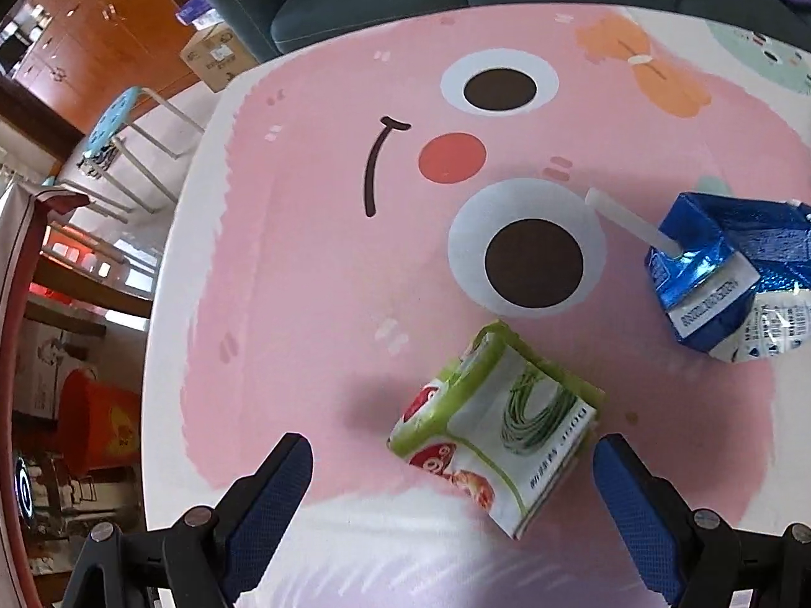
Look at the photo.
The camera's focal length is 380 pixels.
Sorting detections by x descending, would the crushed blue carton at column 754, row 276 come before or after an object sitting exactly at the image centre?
Before.
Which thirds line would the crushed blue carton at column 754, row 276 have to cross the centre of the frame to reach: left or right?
Left.
